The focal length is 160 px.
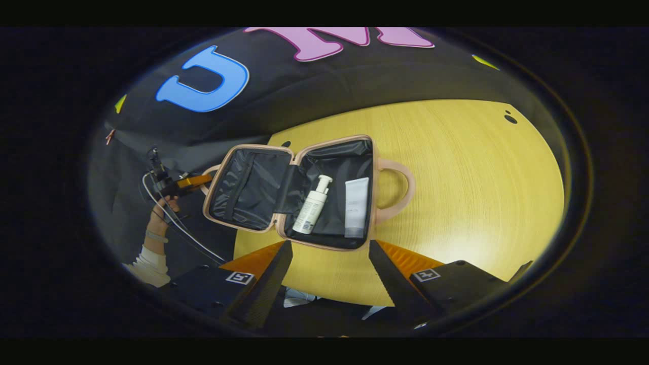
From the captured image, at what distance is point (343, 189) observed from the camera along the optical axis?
373mm

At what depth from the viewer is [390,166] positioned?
0.998 ft

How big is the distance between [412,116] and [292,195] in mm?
465

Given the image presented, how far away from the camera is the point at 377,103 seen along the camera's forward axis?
412 millimetres

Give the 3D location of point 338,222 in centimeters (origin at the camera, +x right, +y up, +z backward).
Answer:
(3.2, -7.4, -35.9)

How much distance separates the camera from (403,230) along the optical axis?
0.285 metres

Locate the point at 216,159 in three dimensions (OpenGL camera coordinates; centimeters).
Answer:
(-42.6, 15.8, -47.0)

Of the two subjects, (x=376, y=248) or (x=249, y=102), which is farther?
(x=249, y=102)

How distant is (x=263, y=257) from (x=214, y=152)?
1.819ft

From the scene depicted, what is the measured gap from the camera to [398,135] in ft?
1.205

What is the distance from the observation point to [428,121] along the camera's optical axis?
32.9 cm

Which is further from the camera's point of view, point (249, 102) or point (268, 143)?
point (268, 143)

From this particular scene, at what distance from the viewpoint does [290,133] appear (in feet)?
1.960

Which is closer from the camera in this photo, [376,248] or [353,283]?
[376,248]

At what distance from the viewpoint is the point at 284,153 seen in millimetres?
425

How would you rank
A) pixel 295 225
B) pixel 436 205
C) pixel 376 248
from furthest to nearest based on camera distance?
1. pixel 295 225
2. pixel 436 205
3. pixel 376 248

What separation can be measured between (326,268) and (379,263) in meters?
0.258

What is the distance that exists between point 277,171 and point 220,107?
341 mm

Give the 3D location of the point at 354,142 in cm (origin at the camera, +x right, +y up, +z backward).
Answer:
(7.4, 14.6, -35.6)

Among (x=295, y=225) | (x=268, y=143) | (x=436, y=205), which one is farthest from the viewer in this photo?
(x=268, y=143)

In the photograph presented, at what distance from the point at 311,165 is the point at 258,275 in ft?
1.244

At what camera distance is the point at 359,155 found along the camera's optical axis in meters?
0.375

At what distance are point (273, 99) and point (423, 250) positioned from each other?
2.084 feet
